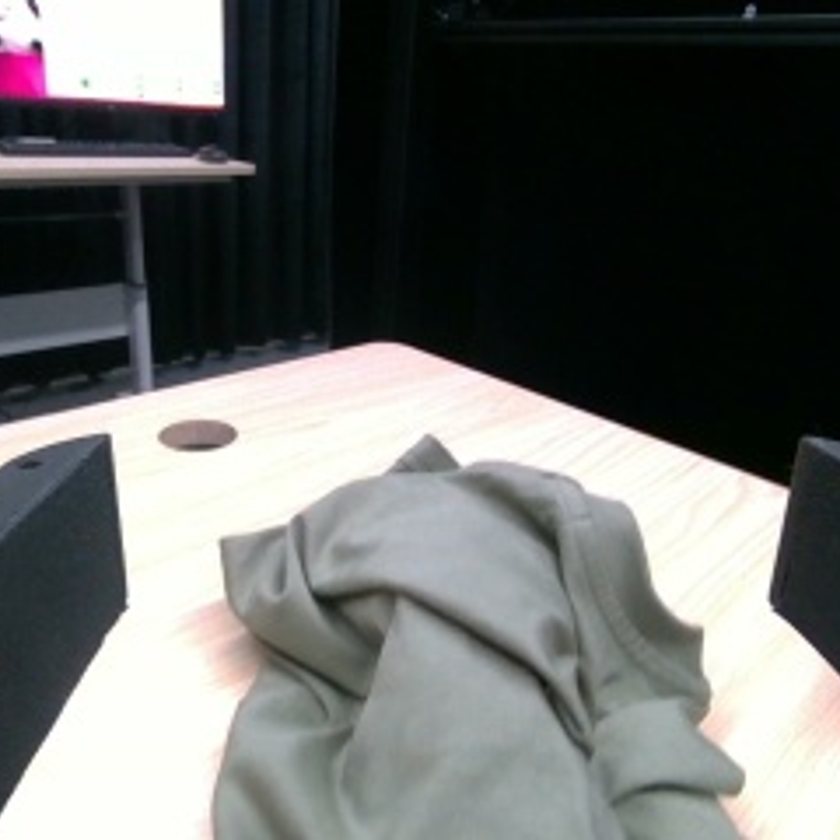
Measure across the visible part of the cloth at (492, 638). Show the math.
True span ≈ 16.3 cm
Opposite edges: (257, 638), (701, 638)
Span in pixels = 701 - 257 = 444 px
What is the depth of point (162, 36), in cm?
191.3
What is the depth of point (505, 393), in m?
0.594
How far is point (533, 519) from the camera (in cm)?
29.9
